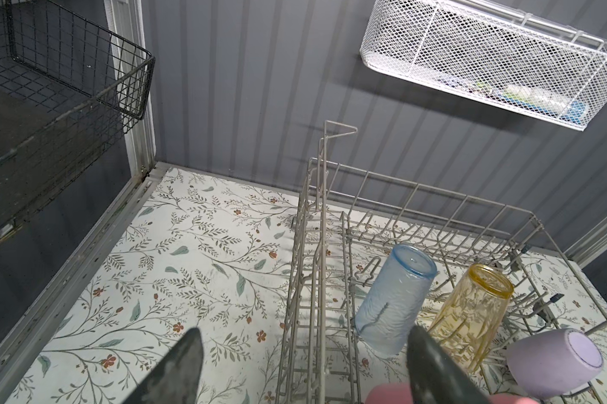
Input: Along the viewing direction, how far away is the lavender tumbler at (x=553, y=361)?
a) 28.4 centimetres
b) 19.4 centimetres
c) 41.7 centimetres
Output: c
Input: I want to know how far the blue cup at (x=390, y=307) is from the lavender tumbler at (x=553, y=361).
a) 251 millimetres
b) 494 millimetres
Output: a
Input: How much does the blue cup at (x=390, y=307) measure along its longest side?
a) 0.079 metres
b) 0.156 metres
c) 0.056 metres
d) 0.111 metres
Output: b
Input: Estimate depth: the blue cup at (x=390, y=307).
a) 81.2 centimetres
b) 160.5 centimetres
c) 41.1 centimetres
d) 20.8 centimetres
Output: c
